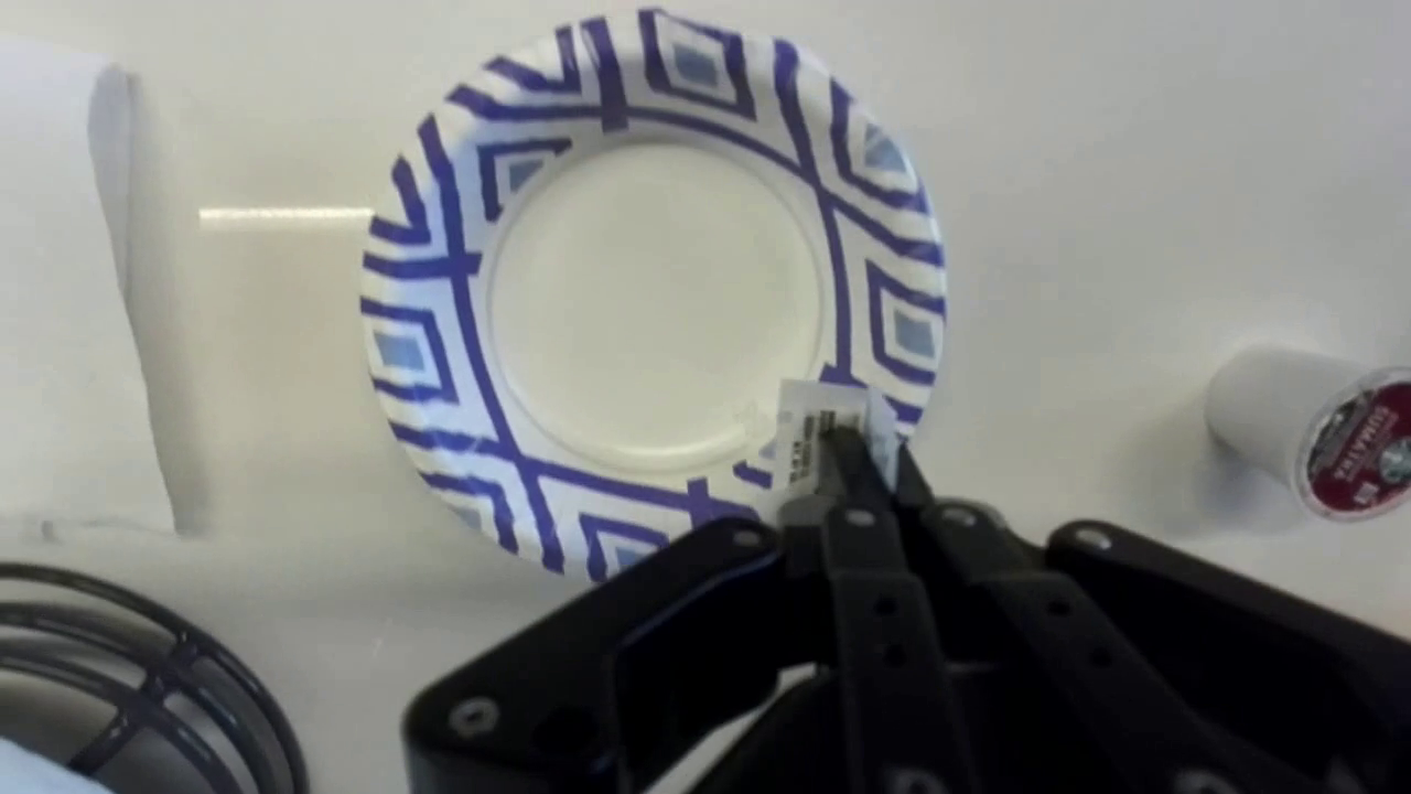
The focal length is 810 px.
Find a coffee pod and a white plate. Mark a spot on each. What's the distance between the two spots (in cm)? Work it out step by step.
Coffee pod: at (1279, 419), depth ≈ 23.9 cm
White plate: at (661, 309), depth ≈ 23.8 cm
Offset across the image ≈ 18.5 cm
Depth offset = 23.9 - 23.8 = 0.1 cm
Straight-line distance = √(offset across the image² + depth offset²) = √(18.5² + 0.1²) = 18.5 cm
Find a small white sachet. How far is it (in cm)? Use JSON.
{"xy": [800, 424], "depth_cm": 15.8}
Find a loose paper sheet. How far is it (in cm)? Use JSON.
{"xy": [66, 298], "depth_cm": 20.8}
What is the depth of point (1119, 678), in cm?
8.5
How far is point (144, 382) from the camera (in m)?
0.217
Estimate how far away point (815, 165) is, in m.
0.212
